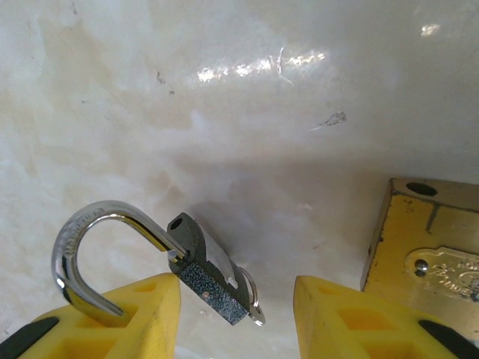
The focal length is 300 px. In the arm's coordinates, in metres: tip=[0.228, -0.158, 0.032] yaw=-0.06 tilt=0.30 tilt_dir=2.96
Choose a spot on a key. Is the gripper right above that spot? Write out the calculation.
Key: at (224, 259)
Where the gripper would land: (237, 289)
Error right in the image ≈ -0.008 m
Error up in the image ≈ 0.001 m
Image right, in the arm's axes = (cos(yaw), sin(yaw)) = (cos(-0.06), sin(-0.06)) = (0.998, -0.060)
Image up, in the arm's axes = (-sin(yaw), cos(yaw)) = (0.060, 0.998)
Move = error right · image right + error up · image up = -0.008 · (0.998, -0.060) + 0.001 · (0.060, 0.998) = (-0.008, 0.001) m
New position = tip + move = (0.228, -0.158) + (-0.008, 0.001) = (0.220, -0.157) m
Length of the move = √((-0.008)² + 0.001²) = 0.008 m
Lined up (within 0.02 m)? 0.008 < 0.02, so yes
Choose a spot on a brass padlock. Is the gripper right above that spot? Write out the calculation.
Brass padlock: at (426, 240)
Where the gripper would land: (237, 289)
Error right in the image ≈ 0.049 m
Error up in the image ≈ 0.025 m
Image right, in the arm's axes = (cos(yaw), sin(yaw)) = (cos(-0.06), sin(-0.06)) = (0.998, -0.060)
Image up, in the arm's axes = (-sin(yaw), cos(yaw)) = (0.060, 0.998)
Move = error right · image right + error up · image up = 0.049 · (0.998, -0.060) + 0.025 · (0.060, 0.998) = (0.050, 0.022) m
New position = tip + move = (0.228, -0.158) + (0.050, 0.022) = (0.278, -0.136) m
Length of the move = √(0.050² + 0.022²) = 0.055 m
Lined up (within 0.02 m)? 0.055 ≥ 0.02, so no
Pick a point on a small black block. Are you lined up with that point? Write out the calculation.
Small black block: at (209, 288)
Where the gripper would land: (237, 289)
Error right in the image ≈ -0.007 m
Error up in the image ≈ 0.003 m
Image right, in the arm's axes = (cos(yaw), sin(yaw)) = (cos(-0.06), sin(-0.06)) = (0.998, -0.060)
Image up, in the arm's axes = (-sin(yaw), cos(yaw)) = (0.060, 0.998)
Move = error right · image right + error up · image up = -0.007 · (0.998, -0.060) + 0.003 · (0.060, 0.998) = (-0.007, 0.003) m
New position = tip + move = (0.228, -0.158) + (-0.007, 0.003) = (0.221, -0.155) m
Length of the move = √((-0.007)² + 0.003²) = 0.008 m
Lined up (within 0.02 m)? 0.008 < 0.02, so yes
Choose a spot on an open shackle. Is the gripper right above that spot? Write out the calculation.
Open shackle: at (74, 247)
Where the gripper would land: (237, 289)
Error right in the image ≈ -0.027 m
Error up in the image ≈ 0.031 m
Image right, in the arm's axes = (cos(yaw), sin(yaw)) = (cos(-0.06), sin(-0.06)) = (0.998, -0.060)
Image up, in the arm's axes = (-sin(yaw), cos(yaw)) = (0.060, 0.998)
Move = error right · image right + error up · image up = -0.027 · (0.998, -0.060) + 0.031 · (0.060, 0.998) = (-0.025, 0.033) m
New position = tip + move = (0.228, -0.158) + (-0.025, 0.033) = (0.203, -0.125) m
Length of the move = √((-0.025)² + 0.033²) = 0.041 m
Lined up (within 0.02 m)? 0.041 ≥ 0.02, so no
